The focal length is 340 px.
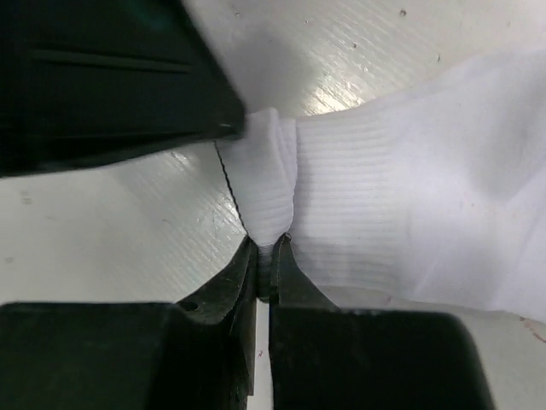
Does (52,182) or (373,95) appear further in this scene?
(52,182)

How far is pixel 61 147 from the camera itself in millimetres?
74

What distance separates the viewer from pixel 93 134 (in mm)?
84

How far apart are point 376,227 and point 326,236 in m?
0.021

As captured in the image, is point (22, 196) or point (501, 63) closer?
point (501, 63)

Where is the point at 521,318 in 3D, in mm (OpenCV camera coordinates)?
(96, 46, 132)

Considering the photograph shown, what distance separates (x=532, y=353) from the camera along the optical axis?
5.18 inches

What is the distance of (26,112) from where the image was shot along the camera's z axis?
68mm

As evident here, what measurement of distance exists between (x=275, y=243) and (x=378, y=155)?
5.6 centimetres

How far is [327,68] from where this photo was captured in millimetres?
149

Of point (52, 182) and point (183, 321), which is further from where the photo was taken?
point (52, 182)

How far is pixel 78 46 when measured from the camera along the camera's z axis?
76 mm

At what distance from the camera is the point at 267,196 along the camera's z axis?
140mm

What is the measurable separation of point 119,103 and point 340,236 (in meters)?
0.097

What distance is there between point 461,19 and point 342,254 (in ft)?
0.355

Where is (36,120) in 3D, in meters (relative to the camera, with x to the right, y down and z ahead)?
(-0.052, -0.017, 0.070)

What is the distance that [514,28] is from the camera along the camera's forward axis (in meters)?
0.130

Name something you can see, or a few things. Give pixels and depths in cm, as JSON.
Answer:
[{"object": "sock", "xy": [418, 179], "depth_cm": 13.6}]
